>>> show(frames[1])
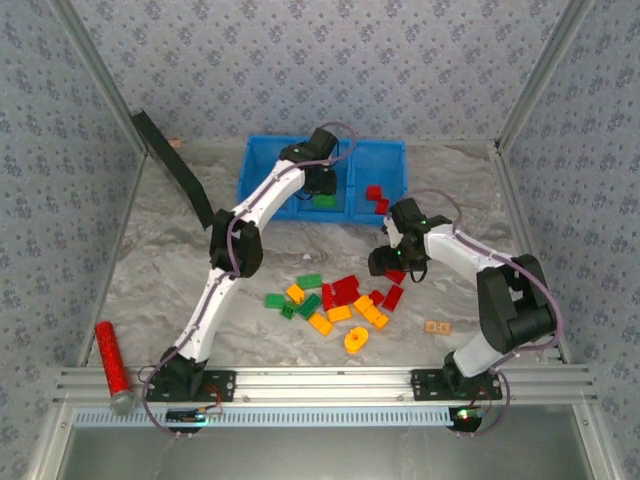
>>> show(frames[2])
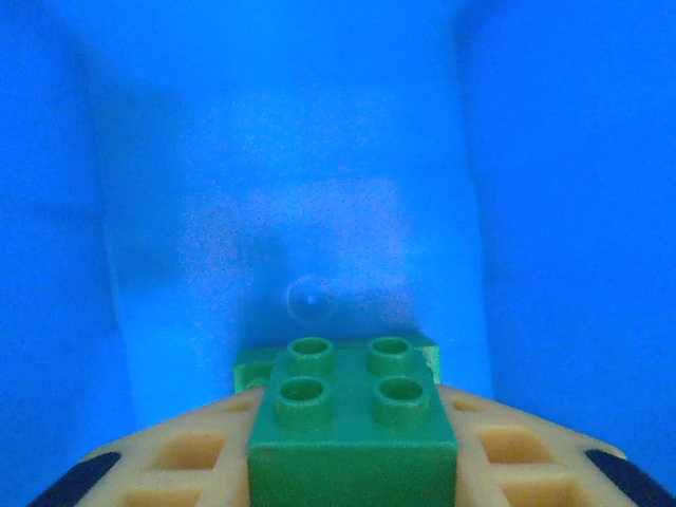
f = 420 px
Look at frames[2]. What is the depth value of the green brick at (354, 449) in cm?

5.9 cm.

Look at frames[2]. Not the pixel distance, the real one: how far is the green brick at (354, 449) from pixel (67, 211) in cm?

9.9 cm.

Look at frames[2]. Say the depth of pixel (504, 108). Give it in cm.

12.8 cm.

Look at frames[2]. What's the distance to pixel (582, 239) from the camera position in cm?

10.2 cm.

